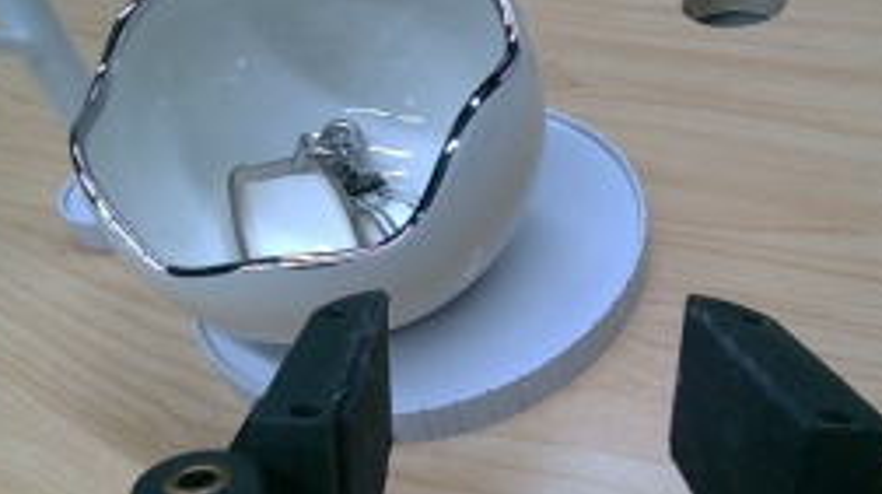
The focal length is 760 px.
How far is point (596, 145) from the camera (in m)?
0.295
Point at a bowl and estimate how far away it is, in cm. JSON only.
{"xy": [309, 127], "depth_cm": 28.2}
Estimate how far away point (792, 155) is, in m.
0.293
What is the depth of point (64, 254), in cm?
33.0
